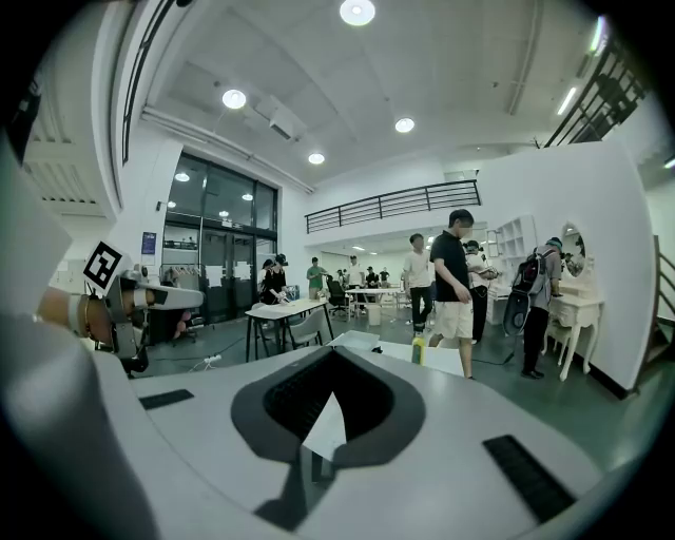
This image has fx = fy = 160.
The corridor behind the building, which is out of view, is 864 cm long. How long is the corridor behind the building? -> The corridor is 864 cm long.
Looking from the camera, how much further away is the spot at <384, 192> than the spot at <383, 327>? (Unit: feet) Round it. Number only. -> 6
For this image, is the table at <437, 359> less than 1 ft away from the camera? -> No
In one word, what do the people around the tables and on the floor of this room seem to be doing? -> Working
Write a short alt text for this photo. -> Fisheye view of people in a bright workshop
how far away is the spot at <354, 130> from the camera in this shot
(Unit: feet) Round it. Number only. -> 15
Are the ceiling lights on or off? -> The ceiling lights are on.
